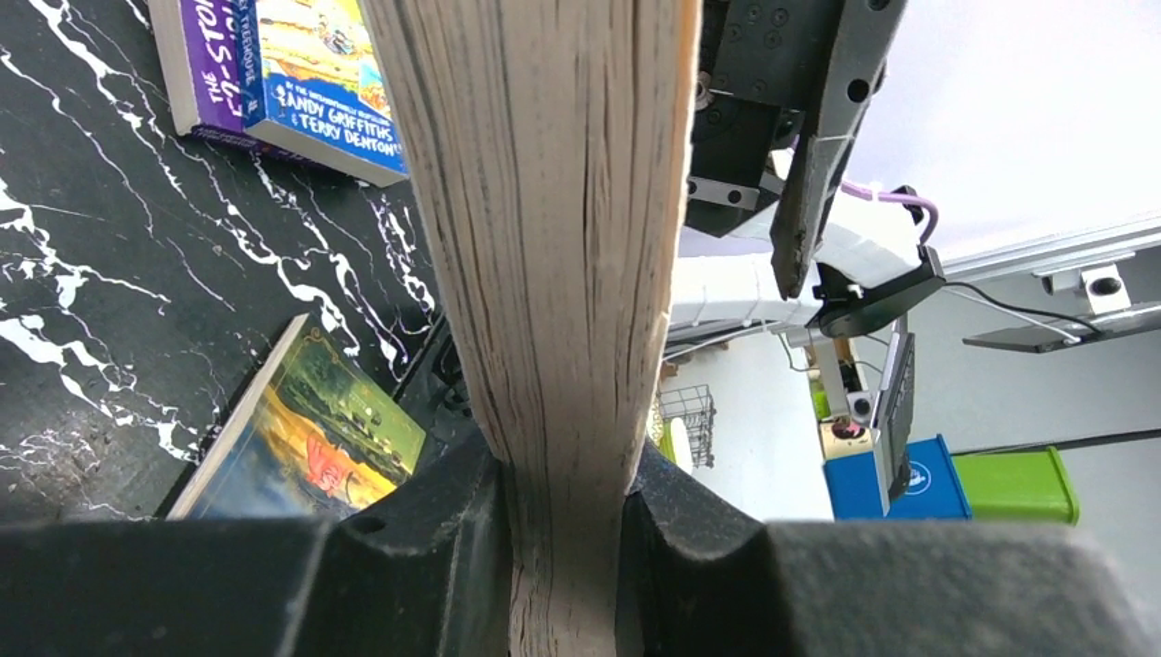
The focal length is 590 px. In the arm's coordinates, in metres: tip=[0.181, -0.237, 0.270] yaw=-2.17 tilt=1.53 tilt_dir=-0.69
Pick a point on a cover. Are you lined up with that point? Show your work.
Cover: pixel (325, 452)
Spot straight below the gripper: (10, 528)
Offset right in the image ~ 0.136 m
Offset up in the image ~ 0.083 m
Image right, in the arm's axes = (cos(yaw), sin(yaw)) = (cos(-2.17), sin(-2.17)) = (-0.564, -0.826)
Image up, in the arm's axes = (-sin(yaw), cos(yaw)) = (0.826, -0.564)
Move = offset right * image right + offset up * image up = 0.136 * (-0.564, -0.826) + 0.083 * (0.826, -0.564) = (-0.008, -0.159) m
Goal = tip + move = (0.181, -0.237) + (-0.008, -0.159) = (0.173, -0.396) m
Length of the move = sqrt((-0.008)**2 + (-0.159)**2) = 0.159 m
Lined up (within 0.02 m)? 0.159 >= 0.02, so no
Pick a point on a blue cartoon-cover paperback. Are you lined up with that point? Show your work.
Blue cartoon-cover paperback: pixel (316, 108)
Spot straight below the gripper: (10, 528)
Offset right in the image ~ 0.025 m
Offset up in the image ~ 0.282 m
Image right, in the arm's axes = (cos(yaw), sin(yaw)) = (cos(-2.17), sin(-2.17)) = (-0.564, -0.826)
Image up, in the arm's axes = (-sin(yaw), cos(yaw)) = (0.826, -0.564)
Move = offset right * image right + offset up * image up = 0.025 * (-0.564, -0.826) + 0.282 * (0.826, -0.564) = (0.219, -0.180) m
Goal = tip + move = (0.181, -0.237) + (0.219, -0.180) = (0.400, -0.417) m
Length of the move = sqrt(0.219**2 + (-0.180)**2) = 0.283 m
Lined up (within 0.02 m)? 0.283 >= 0.02, so no
